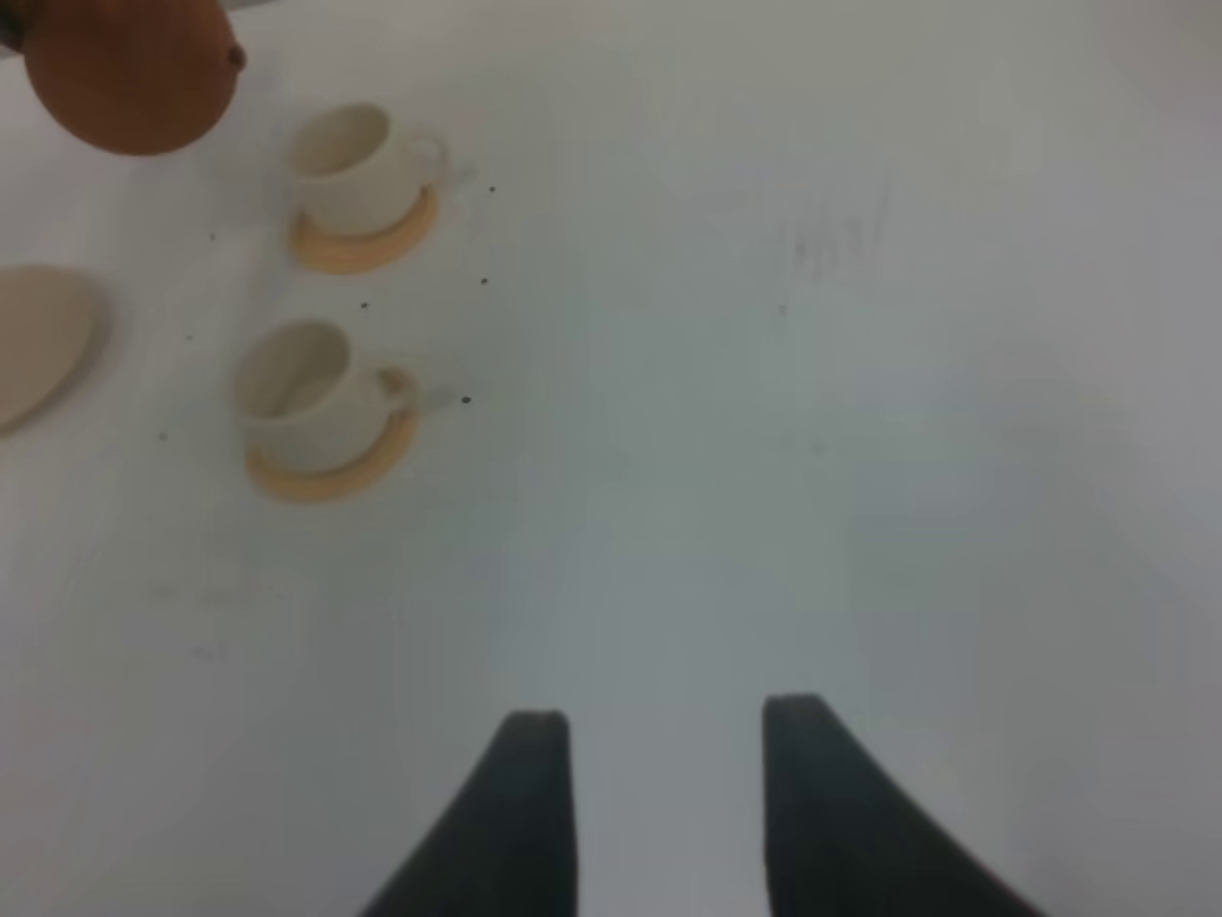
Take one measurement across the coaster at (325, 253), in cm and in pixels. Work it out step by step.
Actual size: about 7.3 cm
Edges: (294, 251), (435, 220)
Size in the image = sqrt((435 - 294)^2 + (251 - 220)^2) = 144 px
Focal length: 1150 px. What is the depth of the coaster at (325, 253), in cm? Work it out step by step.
Distance = focal length * actual size / size in the image = 1150 * 7.3 / 144 = 58.3 cm
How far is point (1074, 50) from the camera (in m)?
0.57
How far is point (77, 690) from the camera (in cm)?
44.8
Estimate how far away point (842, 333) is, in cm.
48.3
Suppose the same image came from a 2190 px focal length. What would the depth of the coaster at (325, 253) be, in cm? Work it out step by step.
Distance = focal length * actual size / size in the image = 2190 * 7.3 / 144 = 111.0 cm
